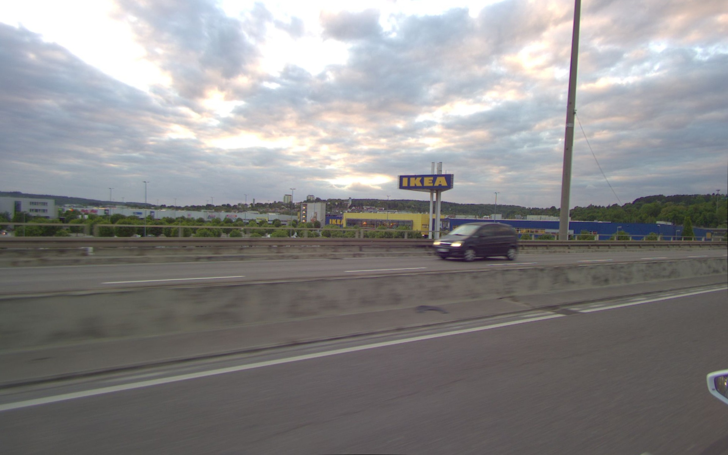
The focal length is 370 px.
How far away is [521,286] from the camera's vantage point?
26.4 feet

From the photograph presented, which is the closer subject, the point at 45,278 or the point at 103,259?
the point at 45,278

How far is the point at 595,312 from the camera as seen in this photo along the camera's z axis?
7.07 meters

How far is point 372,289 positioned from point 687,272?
1219 centimetres

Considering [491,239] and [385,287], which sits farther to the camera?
[491,239]

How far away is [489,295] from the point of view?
7539 millimetres

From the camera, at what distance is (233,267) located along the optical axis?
37.9 feet

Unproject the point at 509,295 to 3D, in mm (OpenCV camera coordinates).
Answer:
(2881, 1280, 7570)

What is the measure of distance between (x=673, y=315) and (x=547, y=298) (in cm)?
211

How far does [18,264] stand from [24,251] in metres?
0.72

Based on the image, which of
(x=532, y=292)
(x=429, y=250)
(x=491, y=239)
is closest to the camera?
(x=532, y=292)

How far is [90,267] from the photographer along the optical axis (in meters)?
10.6

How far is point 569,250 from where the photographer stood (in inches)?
951

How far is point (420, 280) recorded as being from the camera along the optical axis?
6746 mm

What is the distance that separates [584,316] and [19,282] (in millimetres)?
11512

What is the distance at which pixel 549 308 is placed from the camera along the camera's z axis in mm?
7351

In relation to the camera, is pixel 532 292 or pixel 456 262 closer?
pixel 532 292

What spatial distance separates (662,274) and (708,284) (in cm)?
118

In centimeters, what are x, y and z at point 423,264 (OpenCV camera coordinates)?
(210, 120, 1377)

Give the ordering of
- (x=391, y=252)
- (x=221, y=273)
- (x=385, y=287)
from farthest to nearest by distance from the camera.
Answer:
(x=391, y=252), (x=221, y=273), (x=385, y=287)

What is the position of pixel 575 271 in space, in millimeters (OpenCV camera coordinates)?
(5101, 975, 9147)

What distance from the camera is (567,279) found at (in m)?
8.94

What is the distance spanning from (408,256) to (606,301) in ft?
30.6
